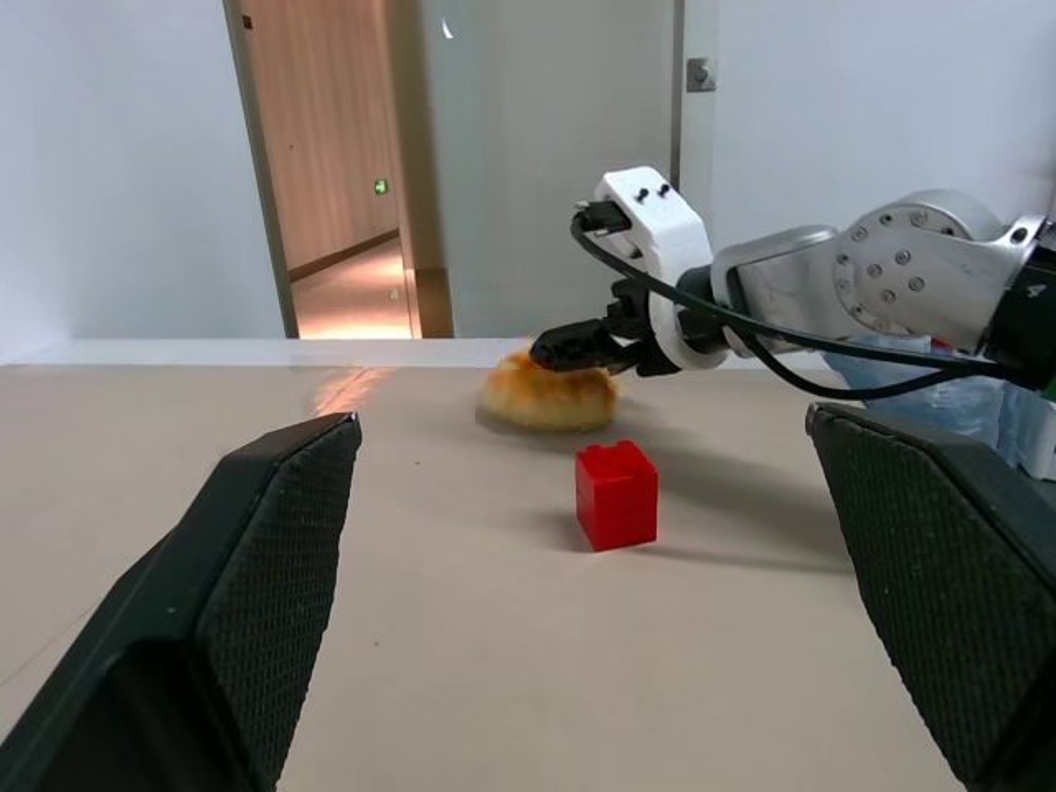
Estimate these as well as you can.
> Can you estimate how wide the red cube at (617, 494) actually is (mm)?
37
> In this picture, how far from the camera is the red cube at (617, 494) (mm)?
289
